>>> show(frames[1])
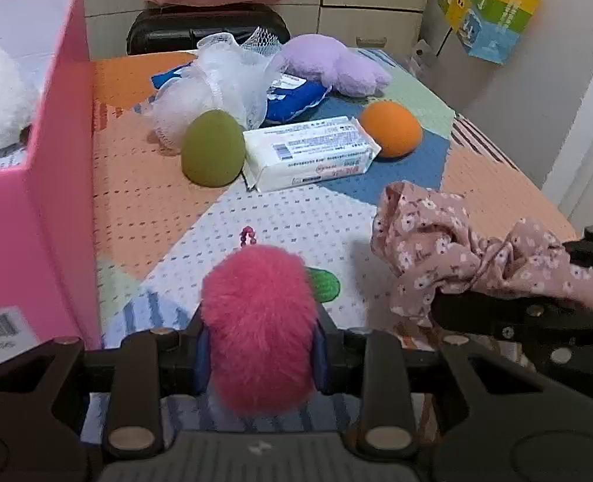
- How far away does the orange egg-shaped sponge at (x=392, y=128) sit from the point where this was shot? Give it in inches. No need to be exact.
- Maybe 11 in.
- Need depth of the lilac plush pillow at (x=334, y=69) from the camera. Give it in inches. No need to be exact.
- Roughly 14 in.
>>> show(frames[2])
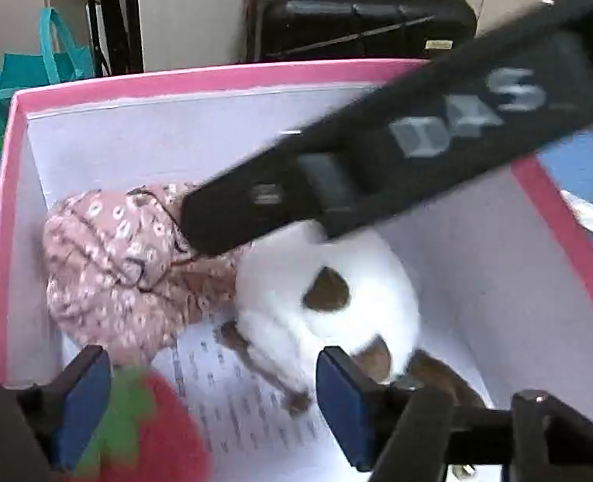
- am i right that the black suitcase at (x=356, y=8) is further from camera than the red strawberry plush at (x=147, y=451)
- Yes.
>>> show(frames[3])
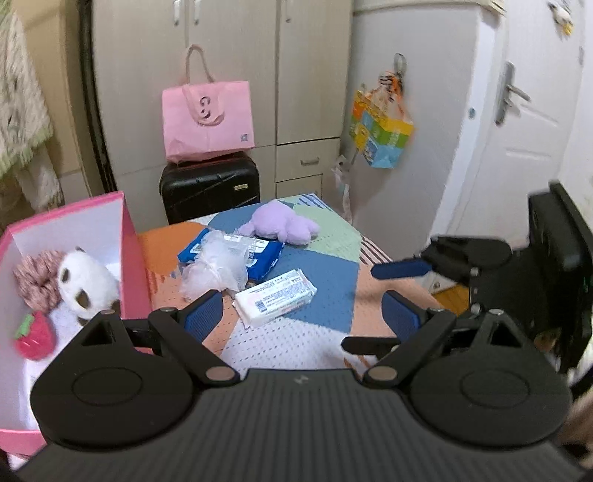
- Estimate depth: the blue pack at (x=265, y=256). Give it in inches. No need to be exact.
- Its depth is about 14 in.
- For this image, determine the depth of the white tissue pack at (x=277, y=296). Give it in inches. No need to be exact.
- Approximately 12 in.
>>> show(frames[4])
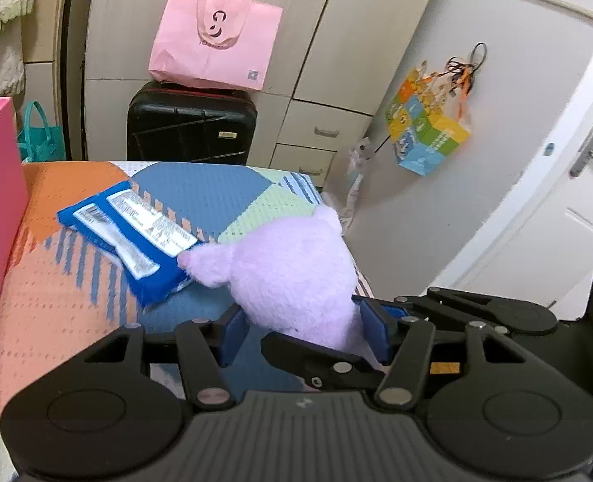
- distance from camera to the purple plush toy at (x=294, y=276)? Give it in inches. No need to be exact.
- It's 6 in away.
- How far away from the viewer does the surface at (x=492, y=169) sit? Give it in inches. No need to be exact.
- I'd estimate 24 in.
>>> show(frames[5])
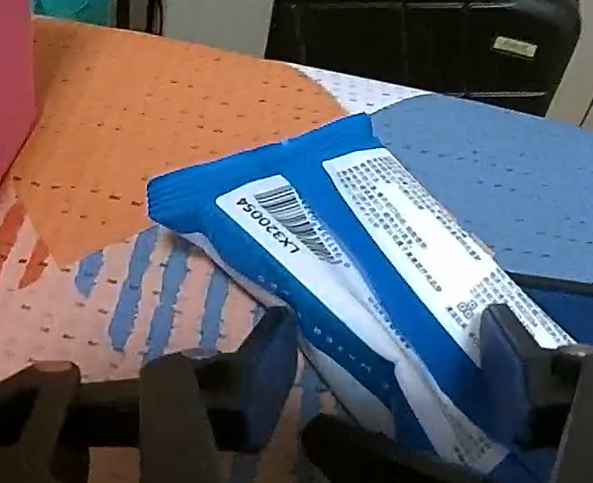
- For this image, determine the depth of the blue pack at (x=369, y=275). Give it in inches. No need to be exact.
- Roughly 6 in.
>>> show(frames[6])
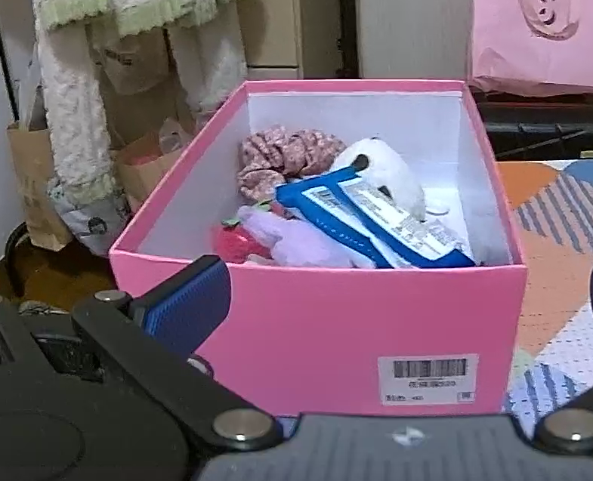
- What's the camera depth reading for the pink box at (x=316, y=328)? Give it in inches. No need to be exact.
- Close to 11 in.
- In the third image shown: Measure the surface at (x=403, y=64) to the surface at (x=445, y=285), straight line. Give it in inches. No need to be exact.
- About 39 in apart.
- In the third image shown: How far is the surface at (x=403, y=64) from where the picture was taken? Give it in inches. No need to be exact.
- Its depth is about 32 in.
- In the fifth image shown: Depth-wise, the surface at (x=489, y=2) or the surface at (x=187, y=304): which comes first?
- The surface at (x=187, y=304) is nearer the lens.
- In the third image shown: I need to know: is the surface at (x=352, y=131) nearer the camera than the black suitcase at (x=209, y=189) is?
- No.
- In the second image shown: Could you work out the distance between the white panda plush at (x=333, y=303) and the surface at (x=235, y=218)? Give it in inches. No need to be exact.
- Roughly 4 in.
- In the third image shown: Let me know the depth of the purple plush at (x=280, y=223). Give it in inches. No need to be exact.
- The depth is 16 in.
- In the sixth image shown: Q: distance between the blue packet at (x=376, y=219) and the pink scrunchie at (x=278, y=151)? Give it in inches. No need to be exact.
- Somewhere around 5 in.
